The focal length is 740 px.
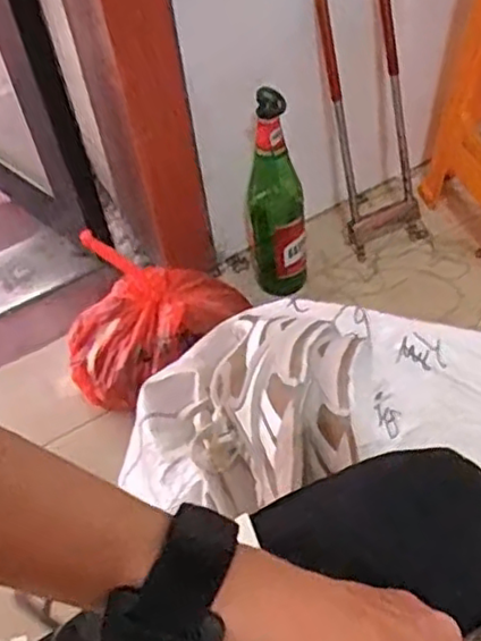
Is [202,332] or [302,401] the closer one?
[302,401]

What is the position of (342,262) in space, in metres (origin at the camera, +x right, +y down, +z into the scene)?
(0.144, -0.080, 1.026)

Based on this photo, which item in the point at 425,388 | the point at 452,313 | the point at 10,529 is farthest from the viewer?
the point at 452,313

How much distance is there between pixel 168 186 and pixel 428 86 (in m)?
0.42

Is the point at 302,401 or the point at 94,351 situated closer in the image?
the point at 302,401

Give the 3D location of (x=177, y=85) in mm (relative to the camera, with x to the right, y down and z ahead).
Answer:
(-77, -299, 975)

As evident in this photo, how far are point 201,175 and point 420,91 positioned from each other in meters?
0.37

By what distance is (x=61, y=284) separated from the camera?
1.02m

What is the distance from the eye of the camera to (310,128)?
102.9cm

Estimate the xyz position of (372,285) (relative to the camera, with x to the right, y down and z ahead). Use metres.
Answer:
(0.184, -0.048, 1.008)

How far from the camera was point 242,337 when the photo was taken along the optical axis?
696 mm

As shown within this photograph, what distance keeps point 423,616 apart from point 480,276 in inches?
31.44

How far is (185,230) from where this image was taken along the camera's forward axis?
110.5cm

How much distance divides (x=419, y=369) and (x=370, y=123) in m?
0.44

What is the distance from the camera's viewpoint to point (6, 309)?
39.95 inches

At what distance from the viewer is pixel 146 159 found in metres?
1.09

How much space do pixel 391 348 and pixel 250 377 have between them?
211 millimetres

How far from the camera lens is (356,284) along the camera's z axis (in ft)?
3.30

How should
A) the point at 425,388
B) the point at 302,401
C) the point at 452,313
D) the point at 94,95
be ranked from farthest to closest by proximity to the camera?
the point at 94,95
the point at 452,313
the point at 425,388
the point at 302,401

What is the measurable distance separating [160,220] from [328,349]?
1.773 ft

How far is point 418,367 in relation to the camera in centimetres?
77.2

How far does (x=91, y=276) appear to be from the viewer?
1011 millimetres

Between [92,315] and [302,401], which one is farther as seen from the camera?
[92,315]
